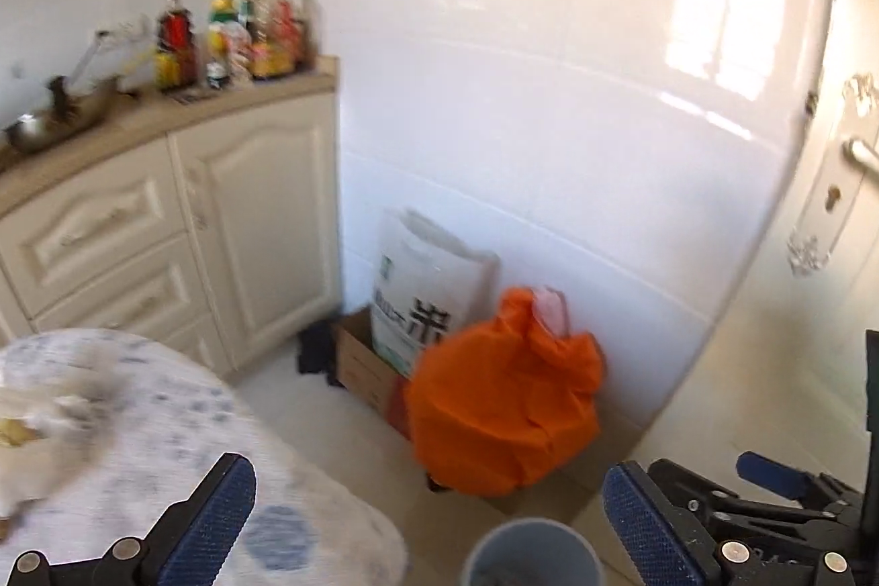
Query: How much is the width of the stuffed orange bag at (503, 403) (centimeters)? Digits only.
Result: 38.0
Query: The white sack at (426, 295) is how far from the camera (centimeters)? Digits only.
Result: 81.1
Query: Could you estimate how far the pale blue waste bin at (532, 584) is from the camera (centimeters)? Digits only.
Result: 74.2
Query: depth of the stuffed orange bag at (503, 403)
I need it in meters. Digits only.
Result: 0.715
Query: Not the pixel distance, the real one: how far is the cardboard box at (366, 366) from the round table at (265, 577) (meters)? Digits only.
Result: 0.824
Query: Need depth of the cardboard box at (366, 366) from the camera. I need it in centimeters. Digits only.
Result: 100.0
